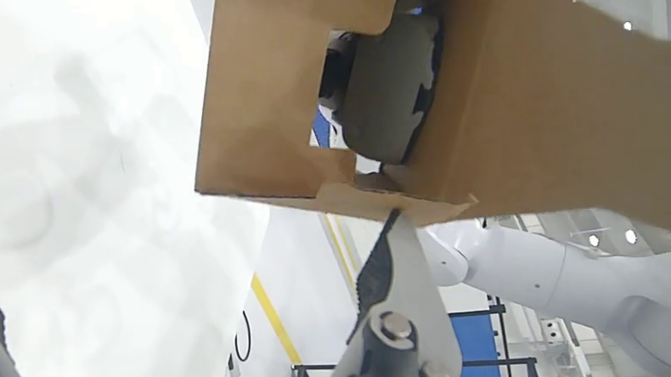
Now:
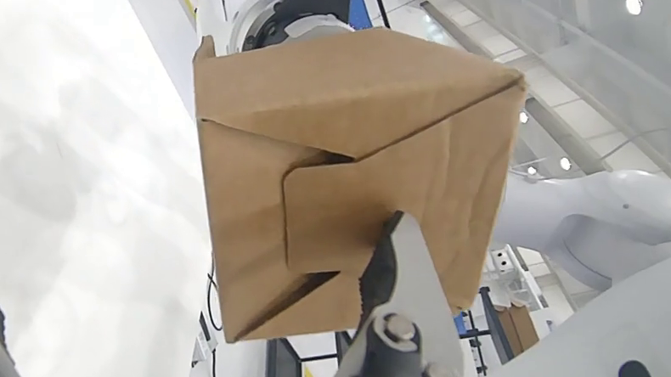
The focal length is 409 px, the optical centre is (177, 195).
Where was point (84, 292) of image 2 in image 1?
[129, 302]
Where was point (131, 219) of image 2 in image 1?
[179, 237]
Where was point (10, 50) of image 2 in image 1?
[90, 63]
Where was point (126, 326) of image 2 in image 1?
[164, 342]
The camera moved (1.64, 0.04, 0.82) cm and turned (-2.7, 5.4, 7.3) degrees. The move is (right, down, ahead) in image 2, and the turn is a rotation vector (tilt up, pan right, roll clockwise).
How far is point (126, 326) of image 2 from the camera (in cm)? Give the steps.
In image 1: (164, 342)
Lens distortion: small
Without the rotation = (164, 342) rotated by (2.7, -5.4, -7.3) degrees = (143, 324)
Parallax in x = 143 - 126 = 17 px
Pixels from centre = 143 - 177 = -34 px
Depth = (focal length · move right - pixels from centre · move ahead) / parallax = (409 · 1.64 - (-34) · 0.82) / 17 = (670.76 - (-27.88)) / 17 = 698.64 / 17 = 41.1 cm
